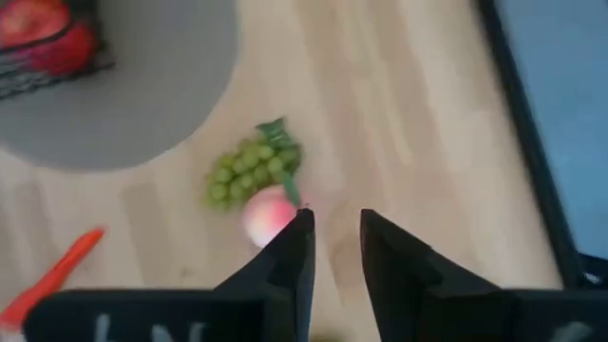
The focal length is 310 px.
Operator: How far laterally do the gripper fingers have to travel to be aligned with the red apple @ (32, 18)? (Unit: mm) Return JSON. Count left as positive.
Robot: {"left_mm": 305}
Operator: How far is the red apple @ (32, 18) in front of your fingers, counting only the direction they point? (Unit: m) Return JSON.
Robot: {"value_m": 0.268}
